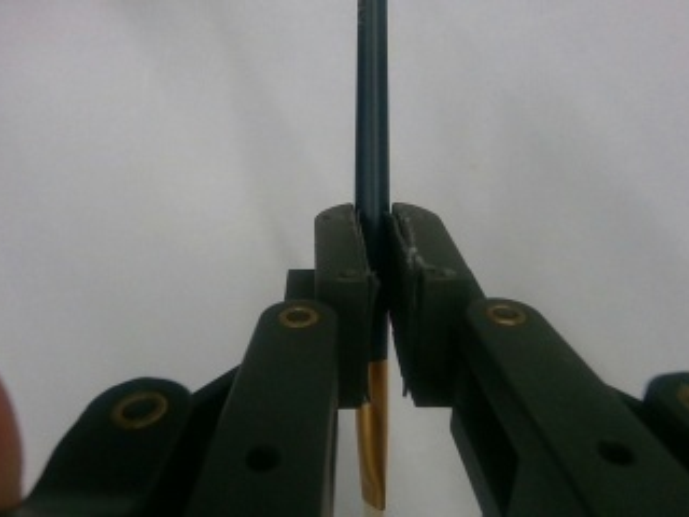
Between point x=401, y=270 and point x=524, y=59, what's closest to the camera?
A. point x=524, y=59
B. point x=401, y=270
B
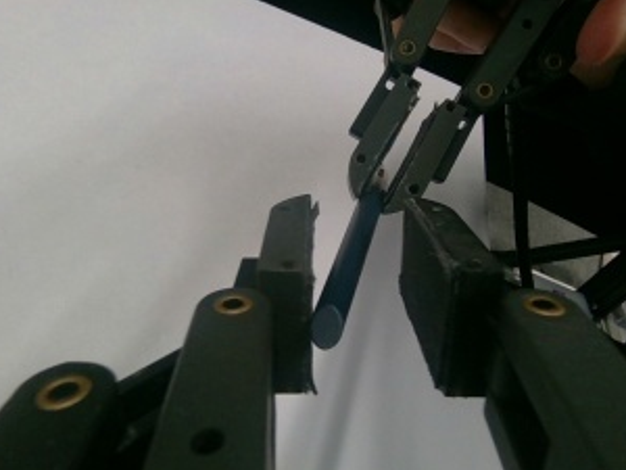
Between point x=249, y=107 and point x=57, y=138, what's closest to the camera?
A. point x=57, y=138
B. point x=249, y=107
A
